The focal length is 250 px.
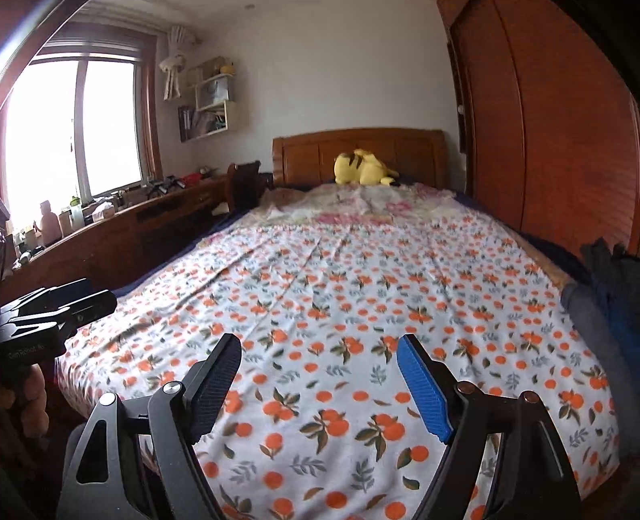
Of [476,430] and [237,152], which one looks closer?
[476,430]

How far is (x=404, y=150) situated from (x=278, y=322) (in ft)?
5.827

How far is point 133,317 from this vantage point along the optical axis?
0.533 meters

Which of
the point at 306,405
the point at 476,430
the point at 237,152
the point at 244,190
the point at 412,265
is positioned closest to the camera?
the point at 476,430

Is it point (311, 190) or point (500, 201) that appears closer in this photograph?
point (500, 201)

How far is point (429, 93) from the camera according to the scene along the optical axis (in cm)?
158.0

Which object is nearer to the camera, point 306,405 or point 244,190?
point 306,405

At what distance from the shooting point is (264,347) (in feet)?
1.469

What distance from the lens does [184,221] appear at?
1583 mm

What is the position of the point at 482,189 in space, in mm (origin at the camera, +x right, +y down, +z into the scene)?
(1000, -448, 1256)

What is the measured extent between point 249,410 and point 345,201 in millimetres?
1347

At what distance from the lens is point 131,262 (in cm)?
111.4

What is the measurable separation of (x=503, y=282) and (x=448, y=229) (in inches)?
16.53

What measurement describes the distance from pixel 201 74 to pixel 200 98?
281mm

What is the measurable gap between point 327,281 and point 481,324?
15.88 inches

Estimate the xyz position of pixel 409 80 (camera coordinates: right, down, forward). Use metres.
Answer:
(0.742, -1.505, 1.572)

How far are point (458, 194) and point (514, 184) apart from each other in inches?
26.87

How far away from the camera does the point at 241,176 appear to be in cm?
149.4

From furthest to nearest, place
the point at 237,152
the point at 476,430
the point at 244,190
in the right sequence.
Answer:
the point at 237,152 → the point at 244,190 → the point at 476,430

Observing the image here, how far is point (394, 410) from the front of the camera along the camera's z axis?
0.294 m

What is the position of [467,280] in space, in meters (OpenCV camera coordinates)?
(0.392, 0.053, 0.580)

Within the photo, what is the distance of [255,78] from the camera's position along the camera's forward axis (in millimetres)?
1783

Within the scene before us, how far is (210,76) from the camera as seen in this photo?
1.666 metres
